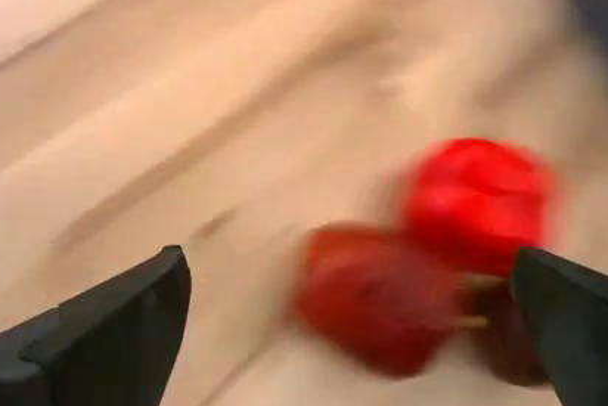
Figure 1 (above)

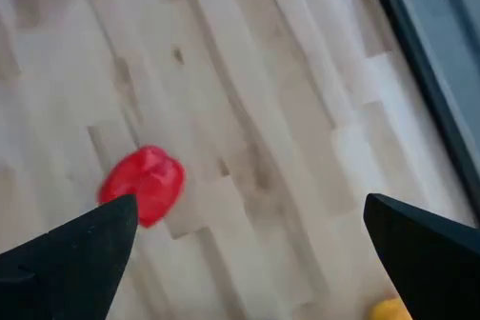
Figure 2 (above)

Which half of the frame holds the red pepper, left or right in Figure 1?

right

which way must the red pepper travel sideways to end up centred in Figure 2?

right

